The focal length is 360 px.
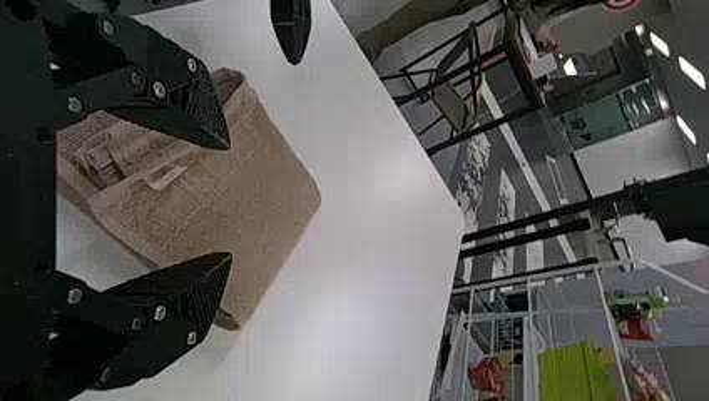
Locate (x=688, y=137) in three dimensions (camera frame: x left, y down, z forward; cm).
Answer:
(-651.2, -121.4, 714.6)

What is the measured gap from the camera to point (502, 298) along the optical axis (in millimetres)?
2492

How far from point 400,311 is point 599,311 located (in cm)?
151.3

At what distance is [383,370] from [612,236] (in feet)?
33.24

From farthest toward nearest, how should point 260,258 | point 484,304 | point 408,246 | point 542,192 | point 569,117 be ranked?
point 569,117 > point 542,192 > point 484,304 > point 408,246 > point 260,258

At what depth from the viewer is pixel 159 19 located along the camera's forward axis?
377 millimetres

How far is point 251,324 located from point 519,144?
607.2 centimetres

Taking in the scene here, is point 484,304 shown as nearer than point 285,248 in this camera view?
No

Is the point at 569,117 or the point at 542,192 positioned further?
the point at 569,117

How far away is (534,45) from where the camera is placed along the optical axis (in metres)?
1.88

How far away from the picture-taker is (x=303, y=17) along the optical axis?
40.2 centimetres

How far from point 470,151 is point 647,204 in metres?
2.15

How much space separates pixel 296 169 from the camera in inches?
16.01

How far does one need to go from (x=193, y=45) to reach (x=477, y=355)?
2.08 meters

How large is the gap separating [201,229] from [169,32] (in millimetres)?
228

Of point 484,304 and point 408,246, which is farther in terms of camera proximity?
point 484,304

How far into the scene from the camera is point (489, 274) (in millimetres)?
3125

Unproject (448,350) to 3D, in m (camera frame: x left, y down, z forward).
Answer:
(-0.477, 0.812, 1.940)

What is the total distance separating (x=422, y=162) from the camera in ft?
2.48

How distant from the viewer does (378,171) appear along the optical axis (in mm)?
611

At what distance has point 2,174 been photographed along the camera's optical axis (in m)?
0.09

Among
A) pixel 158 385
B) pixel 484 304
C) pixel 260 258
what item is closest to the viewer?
pixel 158 385

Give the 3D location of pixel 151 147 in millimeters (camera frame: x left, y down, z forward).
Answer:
(170, -42, 294)
